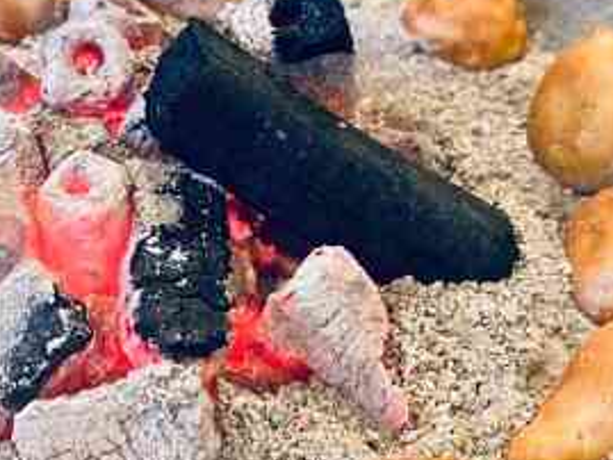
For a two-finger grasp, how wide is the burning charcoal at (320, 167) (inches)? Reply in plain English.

Close to 2.1 in.

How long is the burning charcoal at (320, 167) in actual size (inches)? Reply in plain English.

It comes to about 6.7 in.

